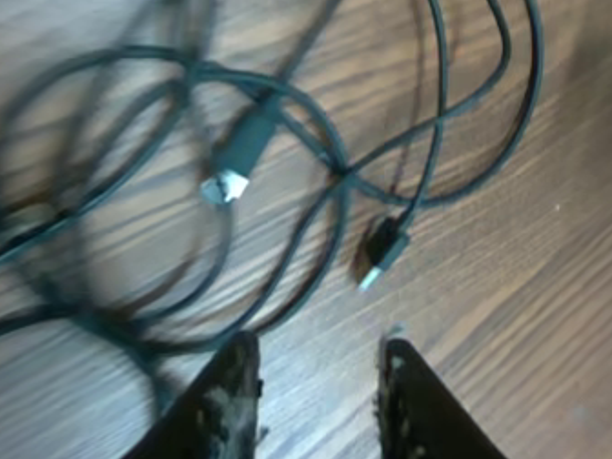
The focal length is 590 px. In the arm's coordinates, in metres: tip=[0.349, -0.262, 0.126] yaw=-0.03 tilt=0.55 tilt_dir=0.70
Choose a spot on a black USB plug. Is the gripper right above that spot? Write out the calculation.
Black USB plug: at (385, 244)
Where the gripper would land: (172, 213)
Error right in the image ≈ 0.086 m
Error up in the image ≈ -0.018 m
Image right, in the arm's axes = (cos(yaw), sin(yaw)) = (cos(-0.03), sin(-0.03)) = (1.000, -0.030)
Image up, in the arm's axes = (-sin(yaw), cos(yaw)) = (0.030, 1.000)
Move = error right × image right + error up × image up = 0.086 × (1.000, -0.030) + (-0.018) × (0.030, 1.000) = (0.085, -0.021) m
Target = tip + move = (0.349, -0.262) + (0.085, -0.021) = (0.434, -0.283) m
Length of the move = √(0.085² + (-0.021)²) = 0.088 m
Lined up (within 0.02 m)? 0.088 ≥ 0.02, so no
